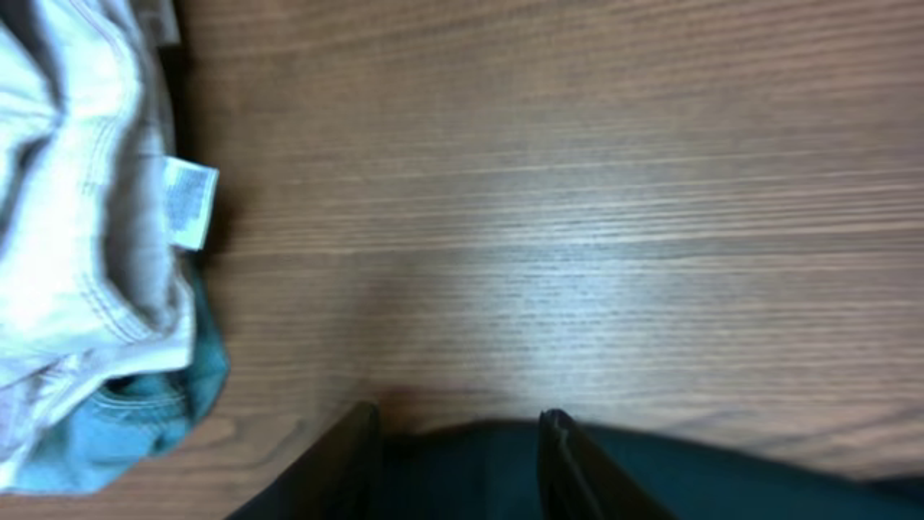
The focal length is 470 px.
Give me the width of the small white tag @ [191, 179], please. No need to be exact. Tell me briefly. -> For the small white tag @ [191, 179], the width is 20 mm.
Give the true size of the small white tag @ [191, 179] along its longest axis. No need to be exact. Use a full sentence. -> The longest measurement of the small white tag @ [191, 179] is around 36 mm.
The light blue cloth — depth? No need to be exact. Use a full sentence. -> From the viewpoint of this photo, the light blue cloth is 202 mm away.
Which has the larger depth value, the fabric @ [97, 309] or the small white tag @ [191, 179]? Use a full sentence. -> When the fabric @ [97, 309] and the small white tag @ [191, 179] are compared by camera distance, the farther is the small white tag.
